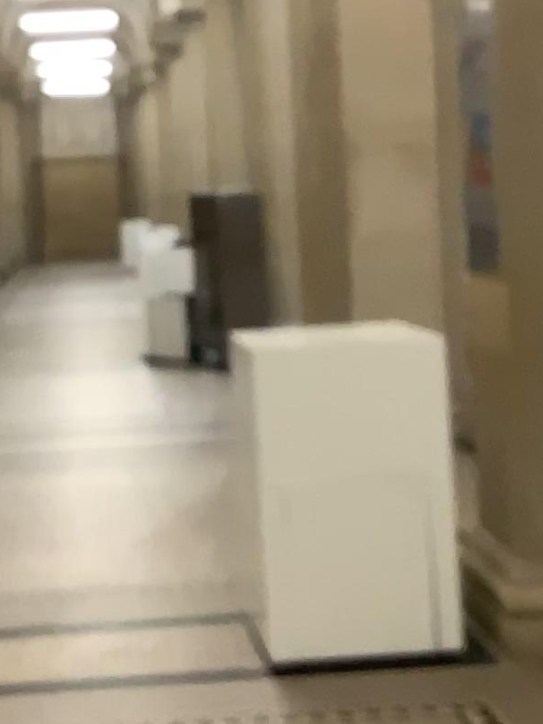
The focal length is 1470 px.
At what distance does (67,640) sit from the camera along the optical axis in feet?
16.0

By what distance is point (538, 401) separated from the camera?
469 centimetres

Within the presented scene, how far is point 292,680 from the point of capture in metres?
4.49

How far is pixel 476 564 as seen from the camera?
4866 millimetres

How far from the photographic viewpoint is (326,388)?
455 cm

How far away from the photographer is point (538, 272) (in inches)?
181
